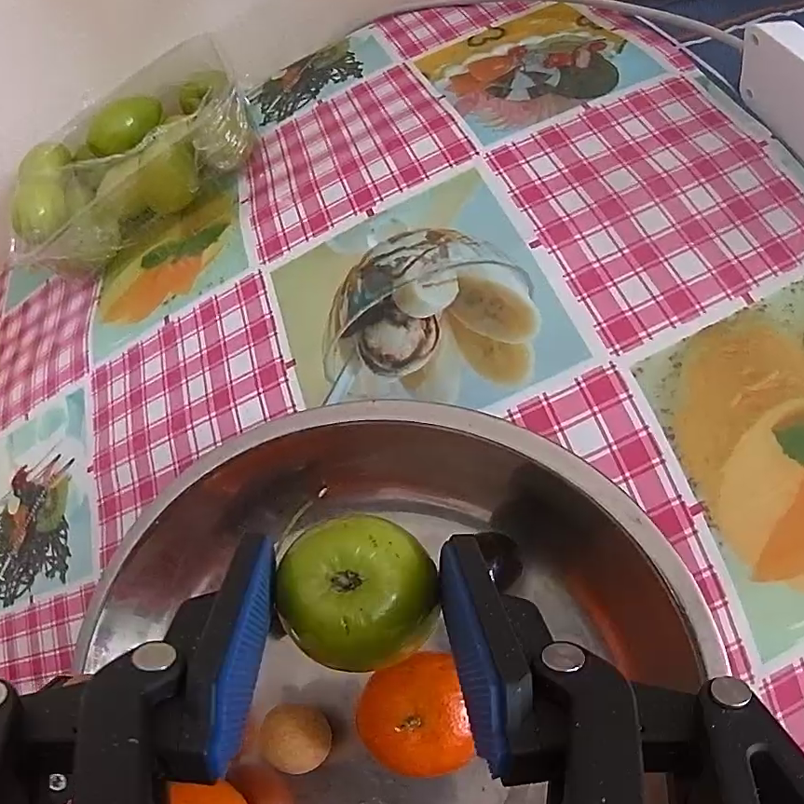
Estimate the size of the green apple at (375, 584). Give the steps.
Physical size ≈ 3.3 cm
Opposite edges: (282, 621), (432, 562)
Apparent size = √((432 − 282)² + (621 − 562)²) = 161 px
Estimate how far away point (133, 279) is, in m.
0.334
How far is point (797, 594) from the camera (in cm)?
13.2
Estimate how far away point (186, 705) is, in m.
0.071
